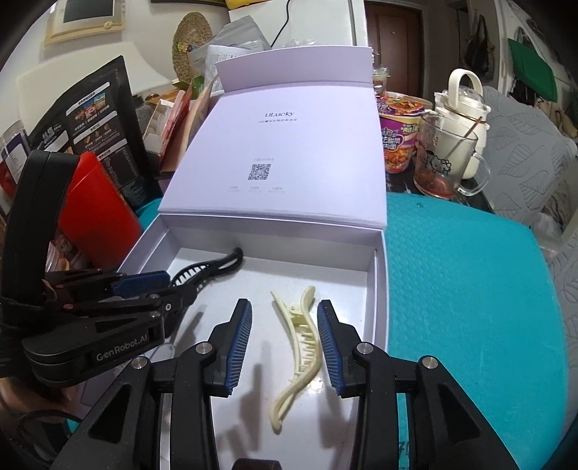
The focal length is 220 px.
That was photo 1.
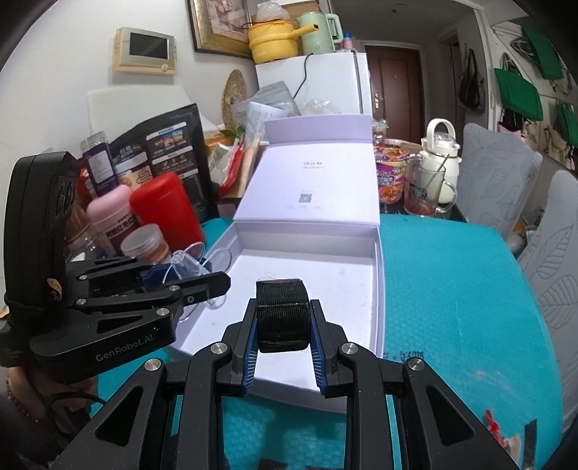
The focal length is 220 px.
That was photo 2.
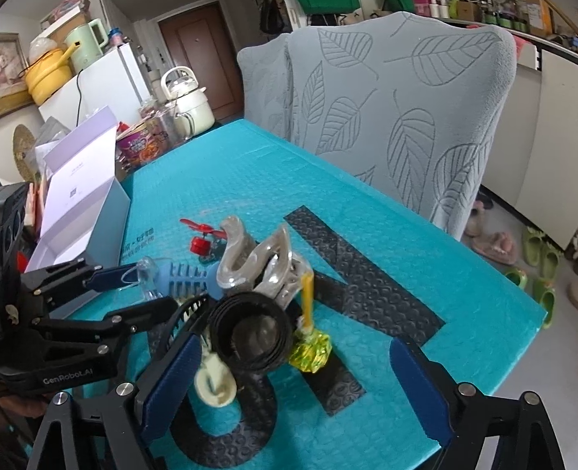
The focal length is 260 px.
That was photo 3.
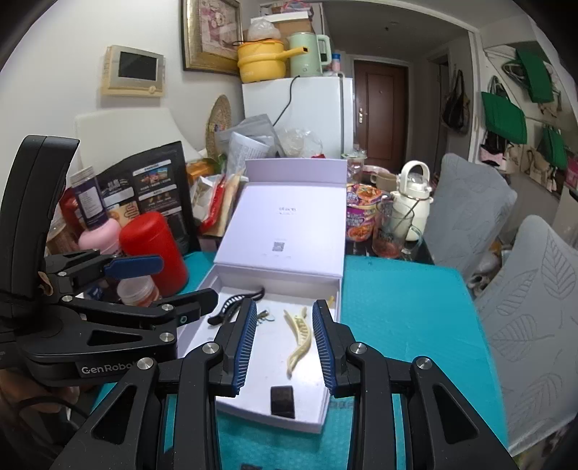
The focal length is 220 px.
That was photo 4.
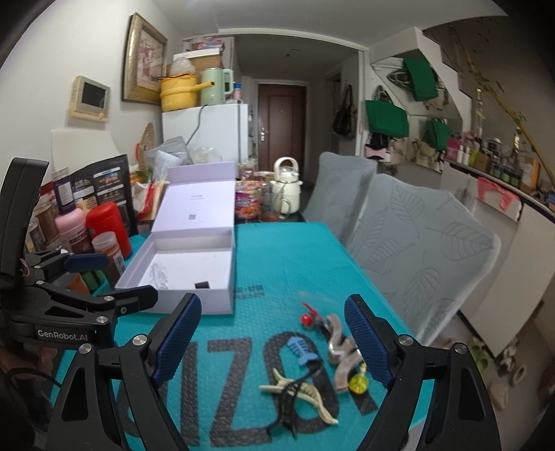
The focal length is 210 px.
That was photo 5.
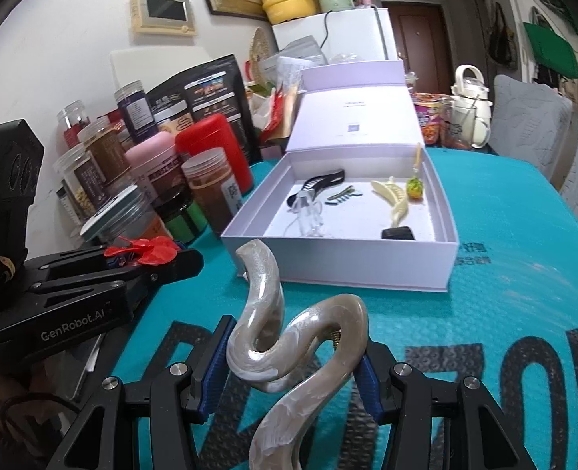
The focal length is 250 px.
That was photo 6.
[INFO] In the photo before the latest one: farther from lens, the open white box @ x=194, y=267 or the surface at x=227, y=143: the surface at x=227, y=143
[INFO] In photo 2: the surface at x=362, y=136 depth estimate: 38.8 cm
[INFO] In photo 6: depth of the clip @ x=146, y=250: 13.0 cm
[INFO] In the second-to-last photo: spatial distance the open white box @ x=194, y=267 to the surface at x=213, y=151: 62.8 cm
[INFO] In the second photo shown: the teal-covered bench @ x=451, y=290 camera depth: 23.4 cm
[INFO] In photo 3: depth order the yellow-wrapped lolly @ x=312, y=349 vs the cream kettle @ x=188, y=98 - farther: the cream kettle
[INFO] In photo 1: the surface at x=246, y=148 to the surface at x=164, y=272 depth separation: 2.8 cm
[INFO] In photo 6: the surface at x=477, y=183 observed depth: 29.9 cm
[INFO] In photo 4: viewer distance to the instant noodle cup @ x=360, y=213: 46.6 cm
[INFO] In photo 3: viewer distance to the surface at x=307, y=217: 24.1 cm
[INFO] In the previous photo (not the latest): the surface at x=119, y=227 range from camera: 45.3 cm
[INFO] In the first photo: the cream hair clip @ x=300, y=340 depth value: 15.4 cm
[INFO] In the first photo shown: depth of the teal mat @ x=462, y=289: 16.0 cm
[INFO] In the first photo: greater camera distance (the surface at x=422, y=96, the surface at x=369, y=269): the surface at x=422, y=96
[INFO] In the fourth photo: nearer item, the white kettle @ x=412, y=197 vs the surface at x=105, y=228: the surface at x=105, y=228
